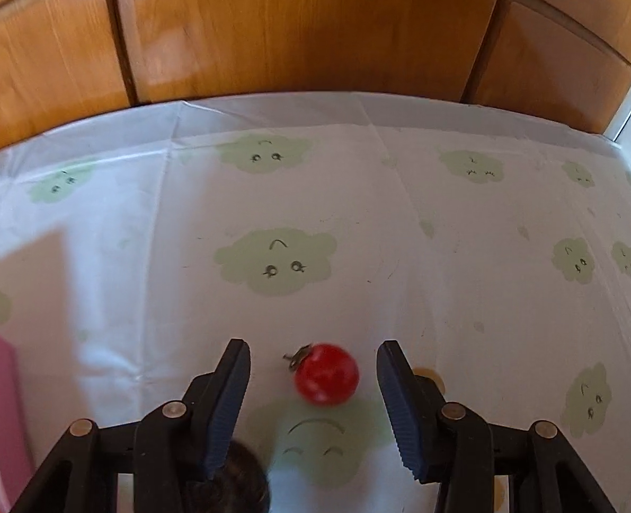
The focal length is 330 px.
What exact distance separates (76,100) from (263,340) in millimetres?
316

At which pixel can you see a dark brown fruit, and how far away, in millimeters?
(230, 496), 91 millimeters

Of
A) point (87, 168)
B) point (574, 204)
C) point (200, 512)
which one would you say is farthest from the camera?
point (574, 204)

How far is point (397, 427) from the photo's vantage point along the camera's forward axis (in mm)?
86

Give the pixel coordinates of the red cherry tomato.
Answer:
(326,373)

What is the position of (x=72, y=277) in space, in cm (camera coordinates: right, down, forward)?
(-14.4, 1.2, 15.4)

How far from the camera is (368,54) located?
284mm

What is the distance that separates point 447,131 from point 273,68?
179 millimetres

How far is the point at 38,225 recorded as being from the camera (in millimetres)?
170

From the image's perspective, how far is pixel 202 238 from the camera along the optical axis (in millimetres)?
180

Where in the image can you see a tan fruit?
(436,379)

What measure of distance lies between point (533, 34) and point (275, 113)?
13.19 inches

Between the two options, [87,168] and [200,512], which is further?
[87,168]

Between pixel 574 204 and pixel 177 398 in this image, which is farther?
pixel 574 204

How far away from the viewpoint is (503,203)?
23.0 cm

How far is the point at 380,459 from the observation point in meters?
0.124

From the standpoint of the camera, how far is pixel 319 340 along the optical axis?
156mm

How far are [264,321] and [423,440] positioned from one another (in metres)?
0.105

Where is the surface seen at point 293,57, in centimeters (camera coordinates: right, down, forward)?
(-2.1, -19.5, 27.5)

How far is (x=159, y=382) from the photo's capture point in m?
0.132
